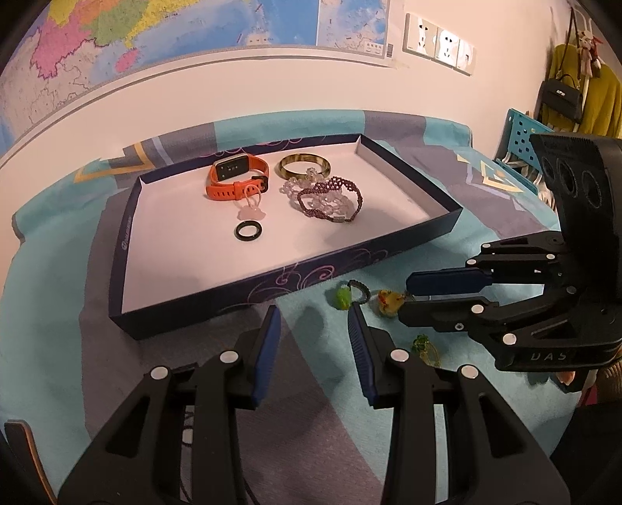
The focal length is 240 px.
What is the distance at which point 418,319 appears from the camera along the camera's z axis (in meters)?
0.128

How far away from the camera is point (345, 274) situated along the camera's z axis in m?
0.175

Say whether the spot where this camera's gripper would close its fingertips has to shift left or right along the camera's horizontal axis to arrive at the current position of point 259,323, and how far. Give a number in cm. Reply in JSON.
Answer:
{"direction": "left", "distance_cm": 3.4}

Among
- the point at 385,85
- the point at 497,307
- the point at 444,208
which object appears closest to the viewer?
the point at 497,307

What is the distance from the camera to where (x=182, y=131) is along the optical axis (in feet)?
0.892

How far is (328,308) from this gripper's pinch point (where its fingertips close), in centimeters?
2.8

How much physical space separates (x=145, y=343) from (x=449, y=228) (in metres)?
0.275

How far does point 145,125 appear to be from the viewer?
0.799 feet

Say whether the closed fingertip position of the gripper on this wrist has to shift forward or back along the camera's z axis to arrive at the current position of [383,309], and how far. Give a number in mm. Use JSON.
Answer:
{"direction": "forward", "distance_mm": 19}

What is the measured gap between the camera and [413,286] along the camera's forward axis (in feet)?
0.510

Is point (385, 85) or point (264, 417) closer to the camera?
point (264, 417)

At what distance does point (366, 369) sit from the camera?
0.253 ft

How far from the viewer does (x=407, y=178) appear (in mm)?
255

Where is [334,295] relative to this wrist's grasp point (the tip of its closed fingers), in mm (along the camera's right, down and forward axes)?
(15, -4, 32)

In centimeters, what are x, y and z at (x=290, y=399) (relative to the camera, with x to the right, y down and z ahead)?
(-1.2, 8.2, 11.3)

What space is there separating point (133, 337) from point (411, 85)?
1.851 feet

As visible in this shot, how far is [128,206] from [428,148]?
455 millimetres

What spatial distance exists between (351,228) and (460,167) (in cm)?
28.9

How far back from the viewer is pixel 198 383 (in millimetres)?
62

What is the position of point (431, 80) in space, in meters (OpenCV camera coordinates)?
(0.255, -0.367, 0.371)

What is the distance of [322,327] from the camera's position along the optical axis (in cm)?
14.6

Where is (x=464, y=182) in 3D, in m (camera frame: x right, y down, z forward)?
(0.231, -0.104, 0.302)

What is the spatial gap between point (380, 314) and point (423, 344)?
3.6 centimetres

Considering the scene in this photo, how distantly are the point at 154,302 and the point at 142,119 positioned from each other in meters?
0.273

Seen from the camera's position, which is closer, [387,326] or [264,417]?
[264,417]

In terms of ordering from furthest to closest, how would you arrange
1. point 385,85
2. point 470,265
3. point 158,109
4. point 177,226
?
point 385,85, point 158,109, point 177,226, point 470,265
